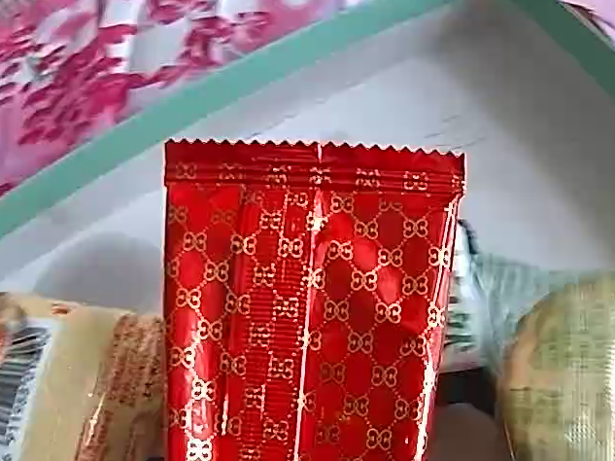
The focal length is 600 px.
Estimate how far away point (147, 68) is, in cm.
21.8
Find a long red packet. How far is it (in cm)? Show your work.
Pixel: (309, 260)
Edges: (167, 428), (424, 445)
Apparent size = √((424 - 167)² + (445 - 428)²) = 258 px
Real size ≈ 4.5 cm
Depth = focal length · real size / apparent size = 600 · 4.5 / 258 = 10.5 cm
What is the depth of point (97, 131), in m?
0.21
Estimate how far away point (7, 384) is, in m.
0.13
